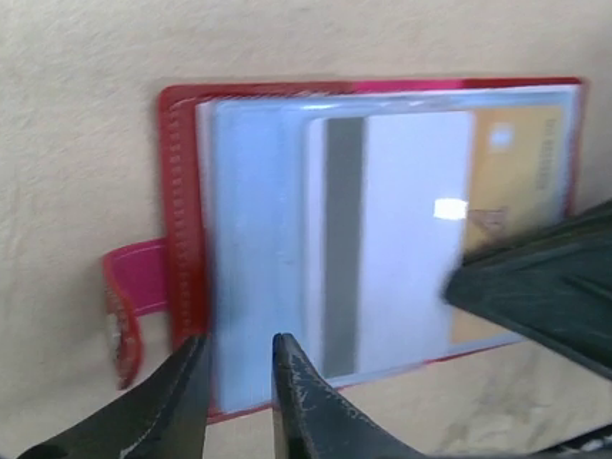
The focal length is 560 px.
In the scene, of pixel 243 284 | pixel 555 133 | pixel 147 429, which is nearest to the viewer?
pixel 147 429

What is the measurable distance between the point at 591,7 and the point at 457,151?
0.084 metres

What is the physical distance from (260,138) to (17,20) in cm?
6.6

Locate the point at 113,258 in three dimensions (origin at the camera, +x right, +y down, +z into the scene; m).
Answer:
(-0.052, 0.008, 0.147)

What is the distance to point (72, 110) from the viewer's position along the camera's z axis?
13.6 centimetres

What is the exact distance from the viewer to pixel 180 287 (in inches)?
6.09

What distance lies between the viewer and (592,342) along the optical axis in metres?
0.179

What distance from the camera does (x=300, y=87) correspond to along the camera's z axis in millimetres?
161

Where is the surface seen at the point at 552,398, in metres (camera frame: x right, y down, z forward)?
(0.114, 0.078, 0.259)

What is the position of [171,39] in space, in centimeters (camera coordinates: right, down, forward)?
(-3.5, -4.9, 14.4)

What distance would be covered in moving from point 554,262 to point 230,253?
0.100m

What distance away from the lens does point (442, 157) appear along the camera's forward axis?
0.180 meters

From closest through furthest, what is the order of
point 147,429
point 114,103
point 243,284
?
point 147,429, point 114,103, point 243,284

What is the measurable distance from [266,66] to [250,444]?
122 mm

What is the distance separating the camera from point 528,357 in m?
0.243

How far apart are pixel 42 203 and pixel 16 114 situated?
0.022 m

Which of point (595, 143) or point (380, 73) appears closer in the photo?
point (380, 73)

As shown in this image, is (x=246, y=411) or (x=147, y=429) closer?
(x=147, y=429)

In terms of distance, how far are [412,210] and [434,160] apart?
17 millimetres

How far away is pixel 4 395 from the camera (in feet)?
0.469

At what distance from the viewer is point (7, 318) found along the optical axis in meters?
0.139

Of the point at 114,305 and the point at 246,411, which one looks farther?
the point at 246,411

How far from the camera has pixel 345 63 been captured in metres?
0.169
